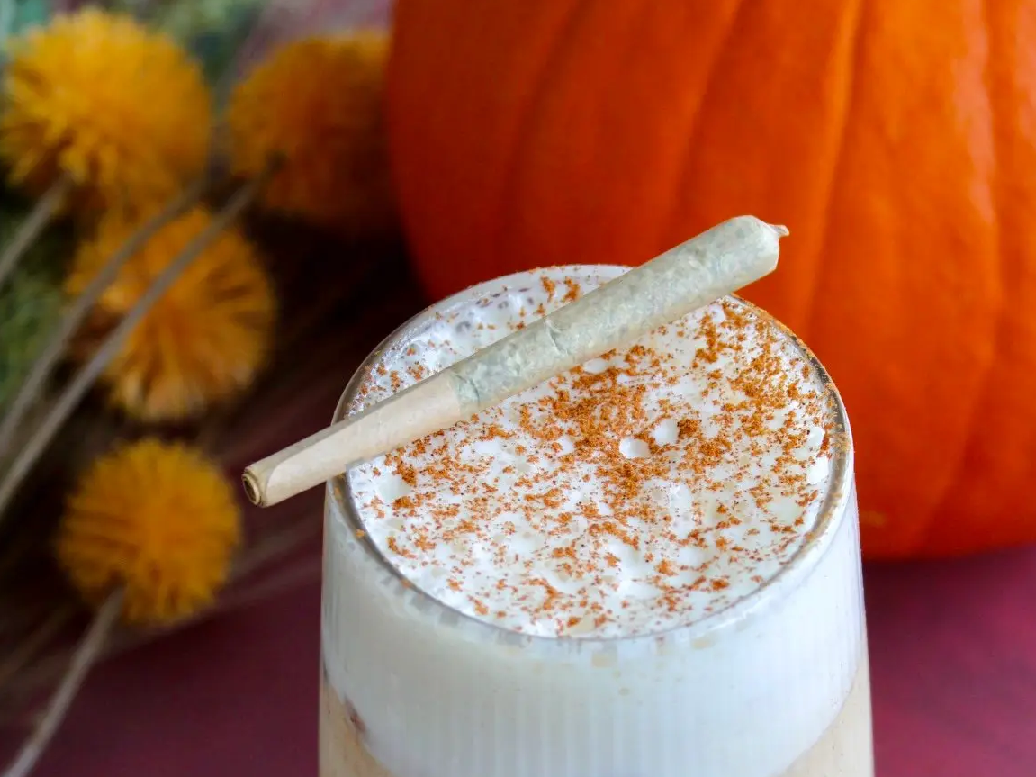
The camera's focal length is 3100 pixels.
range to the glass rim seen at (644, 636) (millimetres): 385
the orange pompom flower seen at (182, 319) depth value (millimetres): 546
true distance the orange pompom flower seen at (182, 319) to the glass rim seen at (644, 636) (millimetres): 186
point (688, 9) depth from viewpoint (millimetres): 504
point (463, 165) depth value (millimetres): 537
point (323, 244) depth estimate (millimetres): 606
